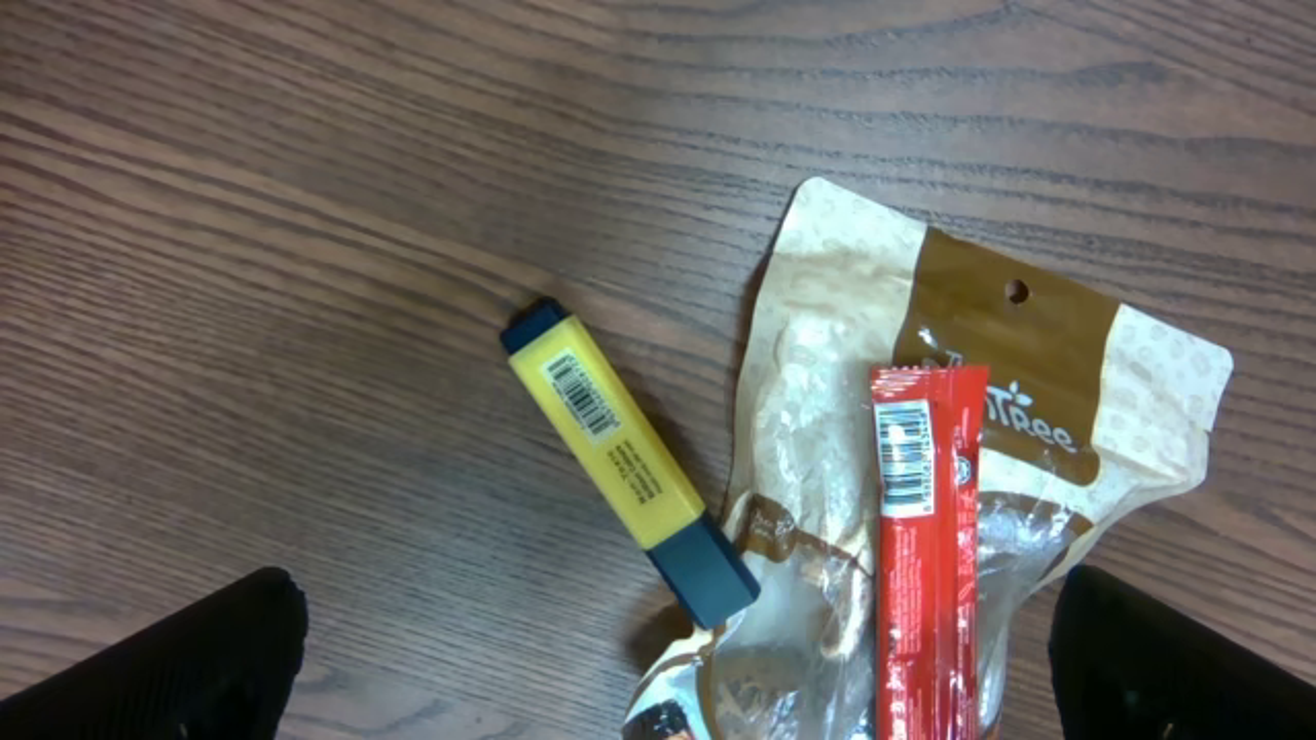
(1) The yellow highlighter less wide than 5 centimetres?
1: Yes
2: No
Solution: 1: Yes
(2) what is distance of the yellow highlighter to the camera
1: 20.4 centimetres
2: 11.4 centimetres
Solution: 1: 20.4 centimetres
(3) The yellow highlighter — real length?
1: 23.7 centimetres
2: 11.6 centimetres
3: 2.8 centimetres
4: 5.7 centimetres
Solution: 2: 11.6 centimetres
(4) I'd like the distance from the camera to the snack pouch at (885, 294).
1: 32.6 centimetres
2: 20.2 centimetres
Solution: 2: 20.2 centimetres
